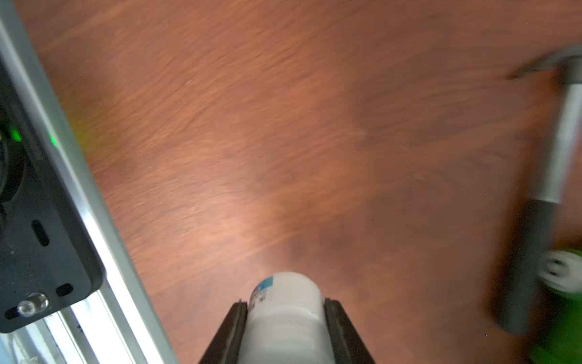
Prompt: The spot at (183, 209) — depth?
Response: 5.5 inches

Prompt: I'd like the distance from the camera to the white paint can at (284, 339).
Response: 2.6 inches

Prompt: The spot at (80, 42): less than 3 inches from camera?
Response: no

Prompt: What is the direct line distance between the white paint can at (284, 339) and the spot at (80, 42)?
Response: 6.9 inches

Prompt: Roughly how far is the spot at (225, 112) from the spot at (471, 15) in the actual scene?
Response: 6.1 inches

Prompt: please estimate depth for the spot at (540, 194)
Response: 5.6 inches

